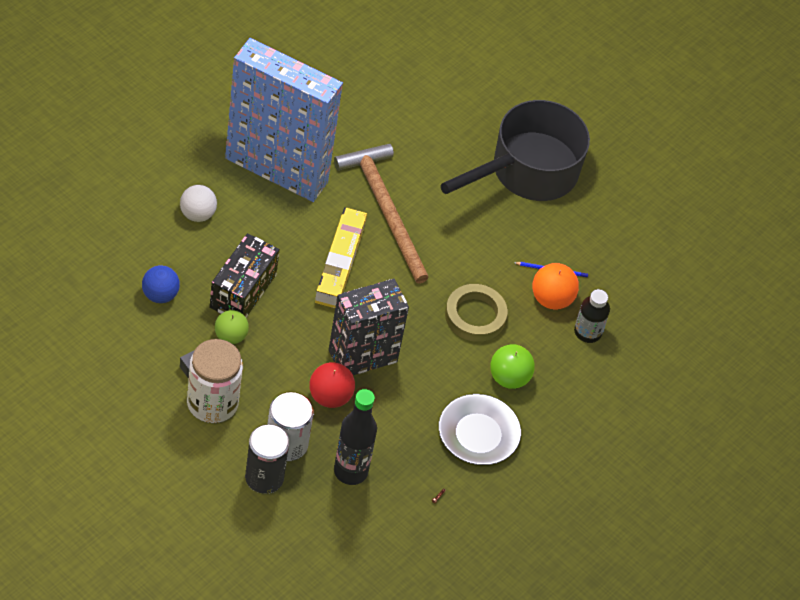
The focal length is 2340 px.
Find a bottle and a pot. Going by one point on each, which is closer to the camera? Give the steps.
Bottle: at (356, 441), depth ≈ 387.9 cm
Pot: at (534, 152), depth ≈ 445.6 cm
Comparison: 387.9 < 445.6
Answer: bottle
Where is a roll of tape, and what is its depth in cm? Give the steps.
Pixel: (467, 328)
Edge pixels: (447, 304), (504, 320)
Apparent size = √((504 - 447)² + (320 - 304)²) = 59 px
Physical size ≈ 10.6 cm
Distance from the camera = focal length · physical size / apparent size = 2340 · 10.6 / 59 = 420.4 cm
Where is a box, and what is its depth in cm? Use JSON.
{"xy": [341, 257], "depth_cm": 421.6}
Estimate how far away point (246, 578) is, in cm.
386.6
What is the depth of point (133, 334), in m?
4.117
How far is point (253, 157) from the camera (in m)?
4.320
